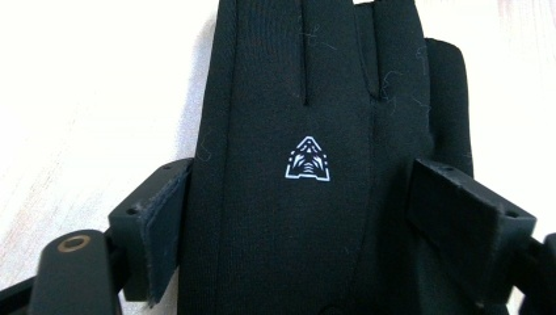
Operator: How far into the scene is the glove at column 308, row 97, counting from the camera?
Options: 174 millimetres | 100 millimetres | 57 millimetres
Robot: 100 millimetres
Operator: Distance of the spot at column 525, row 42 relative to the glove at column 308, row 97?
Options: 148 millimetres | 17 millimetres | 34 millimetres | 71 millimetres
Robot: 148 millimetres
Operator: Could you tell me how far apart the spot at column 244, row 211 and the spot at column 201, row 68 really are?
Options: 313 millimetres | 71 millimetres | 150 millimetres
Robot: 71 millimetres
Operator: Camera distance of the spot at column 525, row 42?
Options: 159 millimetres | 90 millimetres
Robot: 159 millimetres
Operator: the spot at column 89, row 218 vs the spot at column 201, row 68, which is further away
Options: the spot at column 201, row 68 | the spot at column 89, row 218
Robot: the spot at column 201, row 68
